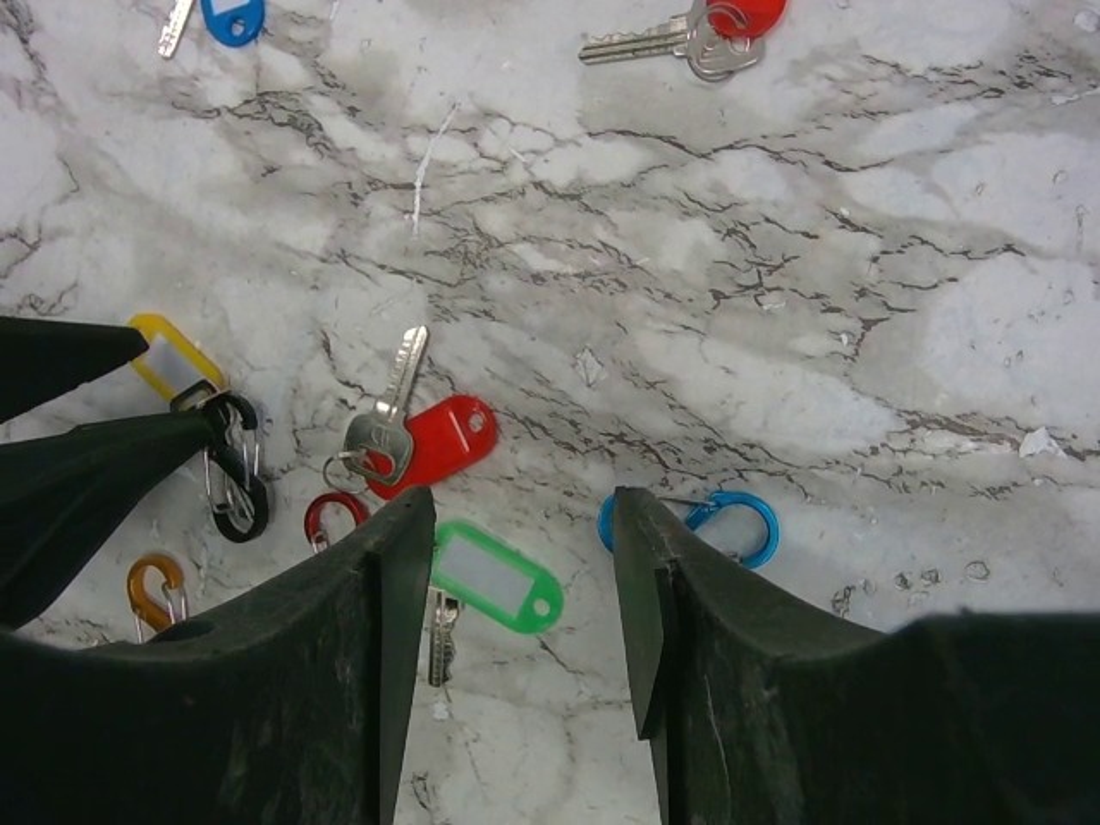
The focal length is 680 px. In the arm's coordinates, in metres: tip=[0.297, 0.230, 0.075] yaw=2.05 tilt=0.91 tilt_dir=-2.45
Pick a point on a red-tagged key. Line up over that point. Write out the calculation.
Red-tagged key: pixel (452, 433)
Going straight down, the gripper lands at: (580, 475)
Error right in the picture ≈ -0.040 m
Error up in the picture ≈ 0.013 m
Picture right, in the arm's axes = (cos(yaw), sin(yaw)) = (cos(2.05), sin(2.05)) = (-0.461, 0.887)
Picture up, in the arm's axes = (-sin(yaw), cos(yaw)) = (-0.887, -0.461)
Move = error right × picture right + error up × picture up = -0.040 × (-0.461, 0.887) + 0.013 × (-0.887, -0.461) = (0.007, -0.041) m
Goal = tip + move = (0.297, 0.230) + (0.007, -0.041) = (0.304, 0.189) m
Length of the move = √(0.007² + (-0.041)²) = 0.042 m
Lined up already (within 0.02 m)? 0.042 ≥ 0.02, so no
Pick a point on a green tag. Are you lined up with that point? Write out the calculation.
Green tag: pixel (487, 574)
Going straight down, the gripper lands at: (580, 475)
Error right in the picture ≈ -0.030 m
Error up in the picture ≈ -0.032 m
Picture right, in the arm's axes = (cos(yaw), sin(yaw)) = (cos(2.05), sin(2.05)) = (-0.461, 0.887)
Picture up, in the arm's axes = (-sin(yaw), cos(yaw)) = (-0.887, -0.461)
Move = error right × picture right + error up × picture up = -0.030 × (-0.461, 0.887) + (-0.032) × (-0.887, -0.461) = (0.042, -0.012) m
Goal = tip + move = (0.297, 0.230) + (0.042, -0.012) = (0.339, 0.218) m
Length of the move = √(0.042² + (-0.012)²) = 0.044 m
Lined up (within 0.02 m)? 0.044 ≥ 0.02, so no
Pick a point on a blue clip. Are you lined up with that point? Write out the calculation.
Blue clip: pixel (719, 499)
Going straight down, the gripper lands at: (580, 475)
Error right in the picture ≈ 0.042 m
Error up in the picture ≈ -0.006 m
Picture right, in the arm's axes = (cos(yaw), sin(yaw)) = (cos(2.05), sin(2.05)) = (-0.461, 0.887)
Picture up, in the arm's axes = (-sin(yaw), cos(yaw)) = (-0.887, -0.461)
Move = error right × picture right + error up × picture up = 0.042 × (-0.461, 0.887) + (-0.006) × (-0.887, -0.461) = (-0.014, 0.040) m
Goal = tip + move = (0.297, 0.230) + (-0.014, 0.040) = (0.283, 0.270) m
Length of the move = √((-0.014)² + 0.040²) = 0.042 m
Lined up (within 0.02 m)? 0.042 ≥ 0.02, so no
